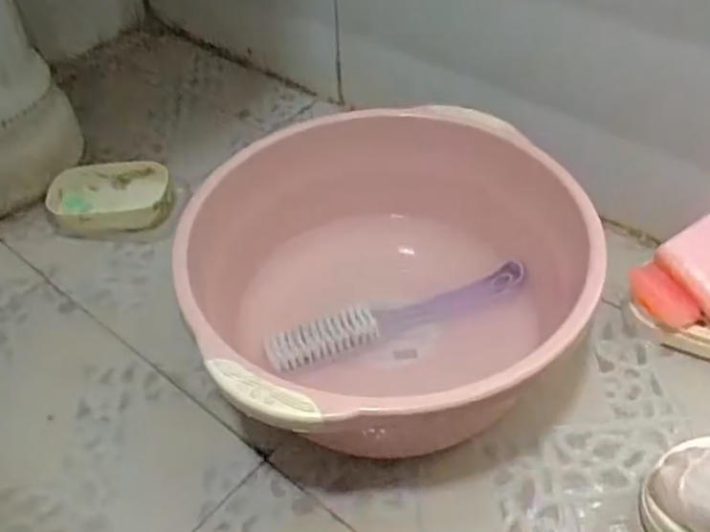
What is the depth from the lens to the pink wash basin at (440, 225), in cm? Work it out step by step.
Edges: (171, 271), (606, 271)
Real size across the line of sight ≈ 34.2 cm
Apparent size = 606 − 171 = 435 px
Focal length ≈ 670 px
Distance = focal length × real size / apparent size = 670 × 34.2 / 435 = 52.7 cm
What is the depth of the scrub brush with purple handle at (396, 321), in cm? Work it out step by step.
Edges: (266, 357), (525, 268)
Real size across the line of sight ≈ 23.0 cm
Apparent size = √((525 − 266)² + (357 − 268)²) = 274 px
Distance = focal length × real size / apparent size = 670 × 23.0 / 274 = 56.2 cm
